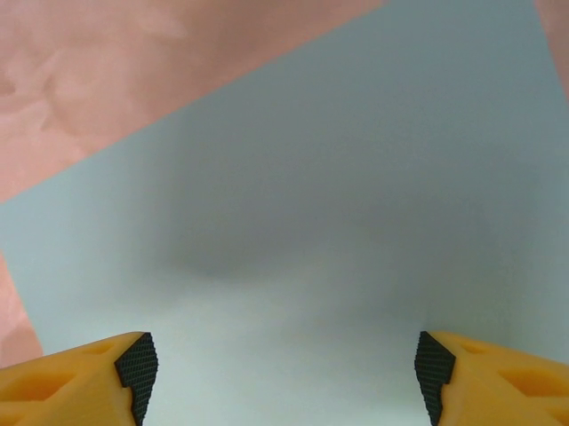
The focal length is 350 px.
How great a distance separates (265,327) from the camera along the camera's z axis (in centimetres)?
11.1

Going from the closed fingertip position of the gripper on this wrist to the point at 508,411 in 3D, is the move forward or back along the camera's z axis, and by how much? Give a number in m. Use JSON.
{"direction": "back", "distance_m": 0.035}

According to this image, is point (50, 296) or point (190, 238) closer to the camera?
point (190, 238)

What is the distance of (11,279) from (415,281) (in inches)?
5.96

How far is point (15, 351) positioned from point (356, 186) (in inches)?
6.04

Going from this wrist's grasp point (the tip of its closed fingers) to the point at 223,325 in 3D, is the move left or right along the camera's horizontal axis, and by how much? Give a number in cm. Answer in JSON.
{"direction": "left", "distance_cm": 2.1}

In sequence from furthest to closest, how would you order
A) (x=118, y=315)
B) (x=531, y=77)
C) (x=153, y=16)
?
(x=118, y=315) → (x=153, y=16) → (x=531, y=77)

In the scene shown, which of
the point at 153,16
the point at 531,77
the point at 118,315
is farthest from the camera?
the point at 118,315

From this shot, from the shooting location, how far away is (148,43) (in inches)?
4.23

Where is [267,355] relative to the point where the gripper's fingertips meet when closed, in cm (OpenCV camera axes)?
(-0.6, 0.9, 1.9)

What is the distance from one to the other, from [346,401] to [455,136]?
8.4 cm

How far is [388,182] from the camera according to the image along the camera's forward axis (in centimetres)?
9.5

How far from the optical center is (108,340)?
0.08m

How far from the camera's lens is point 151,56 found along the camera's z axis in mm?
108

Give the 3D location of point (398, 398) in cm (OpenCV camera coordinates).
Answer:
(3.4, 5.4, 10.3)

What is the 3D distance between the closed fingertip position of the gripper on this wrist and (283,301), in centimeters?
1.8

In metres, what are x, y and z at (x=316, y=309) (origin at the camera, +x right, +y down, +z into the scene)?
(0.009, 0.028, 0.106)

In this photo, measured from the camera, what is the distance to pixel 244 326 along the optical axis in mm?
113

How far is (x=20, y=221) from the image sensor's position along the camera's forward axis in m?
0.13

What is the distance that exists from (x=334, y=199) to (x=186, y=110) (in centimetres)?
5.3

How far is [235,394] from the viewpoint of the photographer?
0.12 m

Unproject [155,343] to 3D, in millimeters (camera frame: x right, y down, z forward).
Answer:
(-46, 45, 124)

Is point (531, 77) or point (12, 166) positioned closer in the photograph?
point (531, 77)

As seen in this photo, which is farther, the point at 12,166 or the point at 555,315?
the point at 12,166

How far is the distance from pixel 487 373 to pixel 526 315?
0.112ft

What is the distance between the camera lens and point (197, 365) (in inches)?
4.74

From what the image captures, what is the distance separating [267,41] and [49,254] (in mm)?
110
